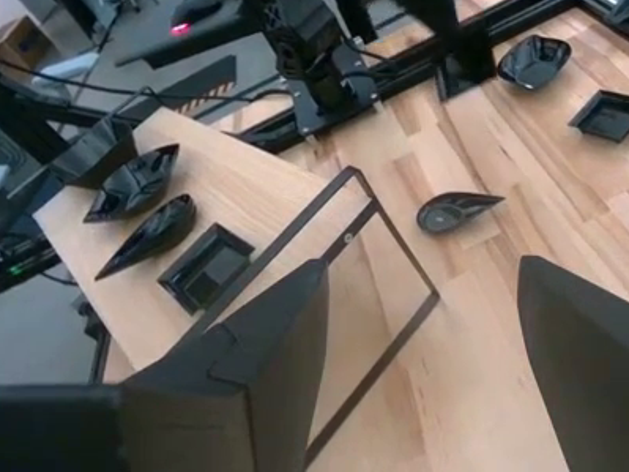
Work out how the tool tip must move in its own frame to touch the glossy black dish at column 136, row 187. left by 241 mm, down by 109 mm, forward by 356 mm
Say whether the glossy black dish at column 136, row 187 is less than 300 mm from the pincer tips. no
